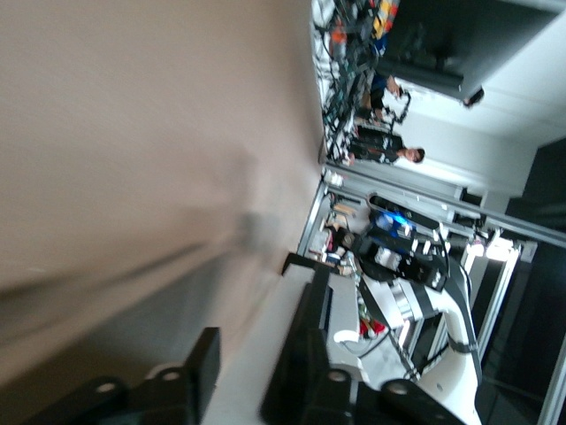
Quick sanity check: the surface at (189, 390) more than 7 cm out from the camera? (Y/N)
Y

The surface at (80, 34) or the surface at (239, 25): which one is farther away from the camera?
the surface at (239, 25)

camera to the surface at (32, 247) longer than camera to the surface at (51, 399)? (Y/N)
N

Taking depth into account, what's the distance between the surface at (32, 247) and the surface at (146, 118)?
9.4 cm

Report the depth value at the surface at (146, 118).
20.5 cm

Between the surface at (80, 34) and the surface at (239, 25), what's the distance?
16.5 cm

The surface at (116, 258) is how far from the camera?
22.3 cm

